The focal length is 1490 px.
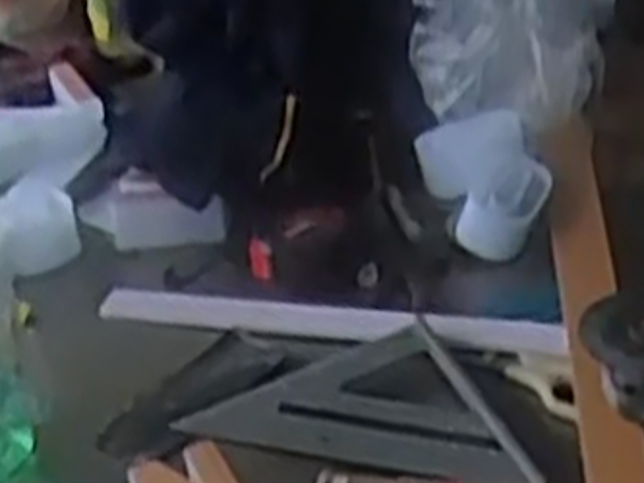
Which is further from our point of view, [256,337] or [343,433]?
[256,337]

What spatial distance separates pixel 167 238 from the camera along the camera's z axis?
1192 mm

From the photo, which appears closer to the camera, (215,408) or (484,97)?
(215,408)

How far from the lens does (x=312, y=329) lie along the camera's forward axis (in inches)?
41.17

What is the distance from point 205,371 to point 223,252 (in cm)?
12.6

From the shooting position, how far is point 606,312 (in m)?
0.89

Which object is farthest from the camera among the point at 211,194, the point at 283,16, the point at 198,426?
the point at 283,16

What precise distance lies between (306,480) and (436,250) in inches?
11.52

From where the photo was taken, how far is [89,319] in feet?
3.71

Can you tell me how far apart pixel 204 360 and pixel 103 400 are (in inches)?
3.80

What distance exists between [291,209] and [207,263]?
0.08 m

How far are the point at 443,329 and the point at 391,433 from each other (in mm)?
99

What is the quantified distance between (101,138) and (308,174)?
0.24 m

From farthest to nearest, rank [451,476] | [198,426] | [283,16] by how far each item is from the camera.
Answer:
[283,16] > [198,426] > [451,476]

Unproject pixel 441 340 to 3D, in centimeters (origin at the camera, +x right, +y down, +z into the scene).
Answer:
(8.1, 6.8, 101.0)

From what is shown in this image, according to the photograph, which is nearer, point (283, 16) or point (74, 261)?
point (74, 261)

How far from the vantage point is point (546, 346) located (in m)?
0.99

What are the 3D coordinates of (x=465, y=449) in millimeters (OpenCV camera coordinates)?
(89, 130, 923)

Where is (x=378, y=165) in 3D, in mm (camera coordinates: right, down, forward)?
(46, -63, 1228)

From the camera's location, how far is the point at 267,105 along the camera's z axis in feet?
4.02

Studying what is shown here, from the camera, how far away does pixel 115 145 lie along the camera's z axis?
134.0 centimetres

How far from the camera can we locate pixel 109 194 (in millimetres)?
1250

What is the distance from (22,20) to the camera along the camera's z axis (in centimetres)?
168.2
